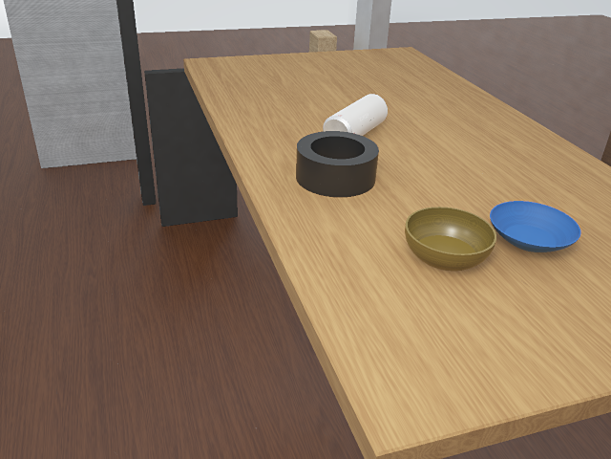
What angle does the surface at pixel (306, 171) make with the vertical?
0°
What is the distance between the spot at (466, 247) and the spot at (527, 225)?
10.4 centimetres
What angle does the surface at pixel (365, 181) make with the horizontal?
90°
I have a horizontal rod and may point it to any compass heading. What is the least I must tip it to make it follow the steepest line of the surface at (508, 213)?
44°
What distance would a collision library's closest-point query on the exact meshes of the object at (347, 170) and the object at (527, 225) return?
16.8 centimetres
